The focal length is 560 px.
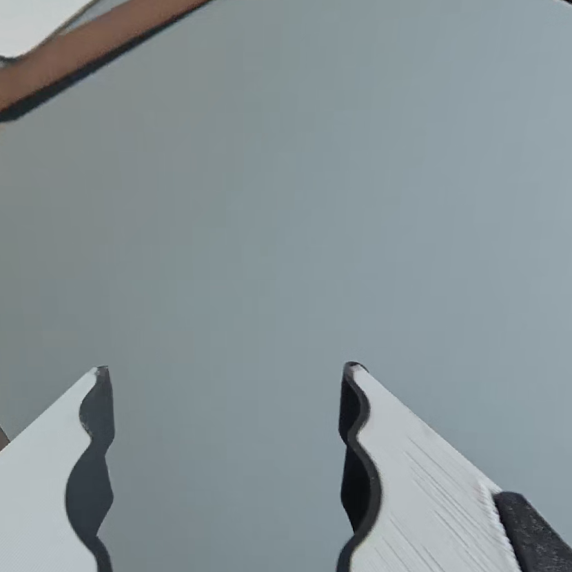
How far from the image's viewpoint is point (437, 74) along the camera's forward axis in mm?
533

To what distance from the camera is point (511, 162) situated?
0.460 m

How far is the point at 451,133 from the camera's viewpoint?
48.6cm

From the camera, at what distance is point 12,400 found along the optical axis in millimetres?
350

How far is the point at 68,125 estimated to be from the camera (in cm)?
53.4

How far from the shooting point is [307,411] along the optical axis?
1.099ft

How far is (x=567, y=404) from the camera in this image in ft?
1.083
